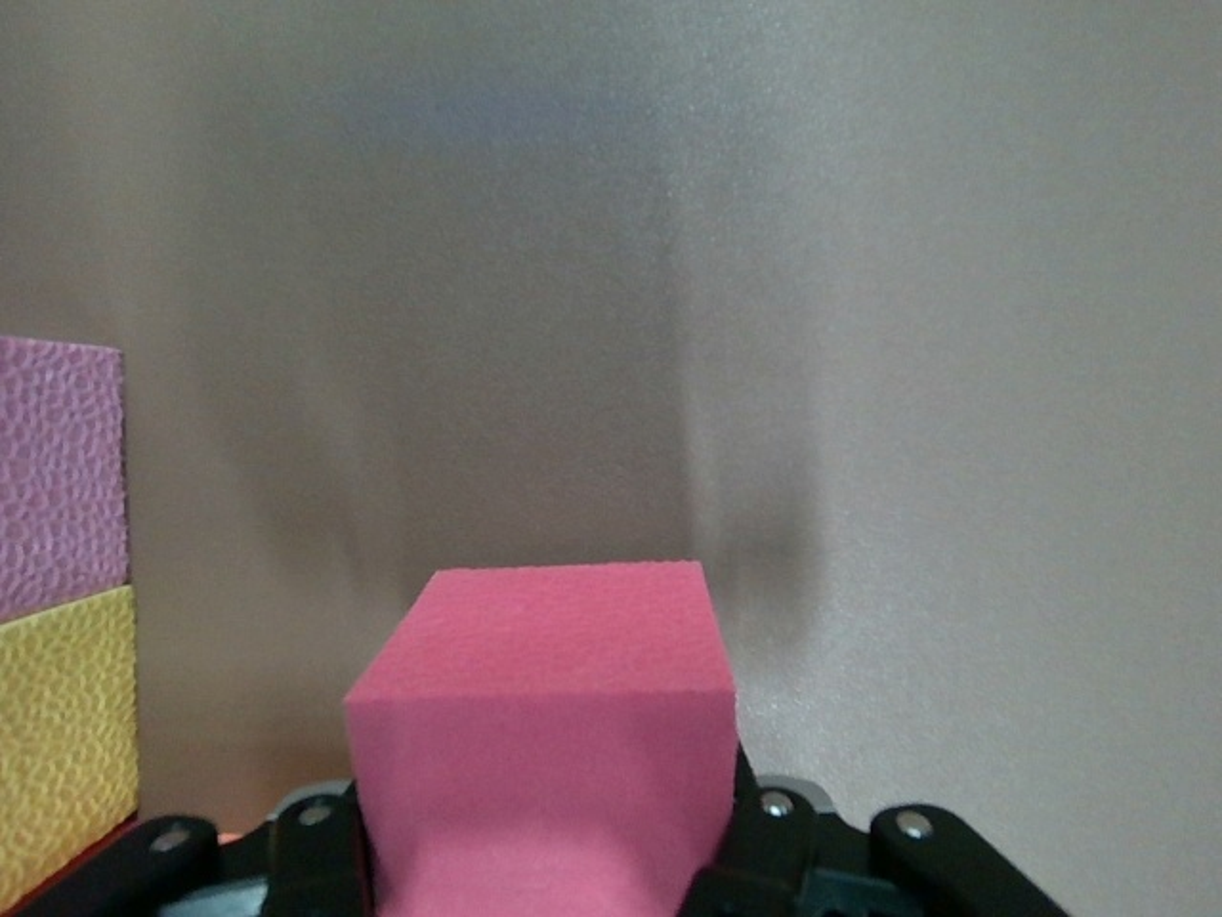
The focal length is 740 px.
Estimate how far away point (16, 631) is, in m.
0.15
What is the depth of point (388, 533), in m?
0.18
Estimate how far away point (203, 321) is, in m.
0.18
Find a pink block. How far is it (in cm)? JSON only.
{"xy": [545, 736], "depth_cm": 10.5}
